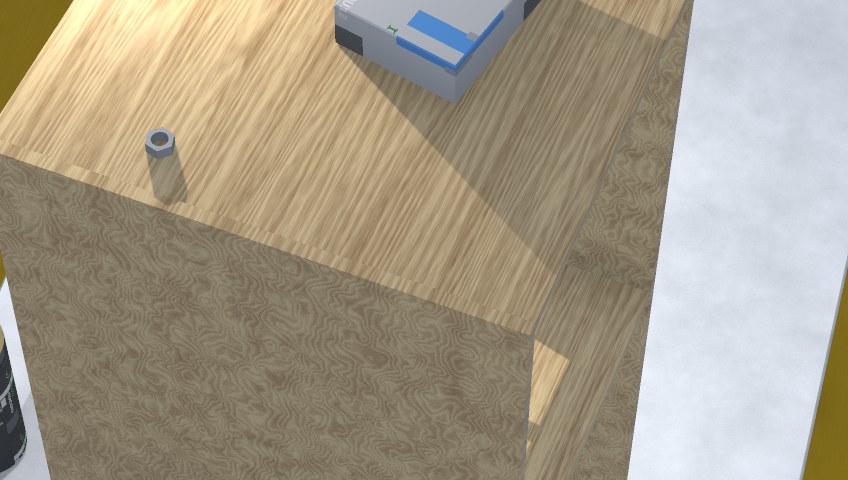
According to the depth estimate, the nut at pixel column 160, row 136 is 4ft from the camera.
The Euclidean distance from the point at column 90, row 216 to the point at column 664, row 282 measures 2ft.
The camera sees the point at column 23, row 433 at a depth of 6ft.
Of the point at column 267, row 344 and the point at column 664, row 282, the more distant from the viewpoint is the point at column 664, row 282.
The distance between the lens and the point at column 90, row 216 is 4ft.
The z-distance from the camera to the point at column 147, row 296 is 4ft.
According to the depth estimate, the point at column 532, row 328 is 4ft from the camera.
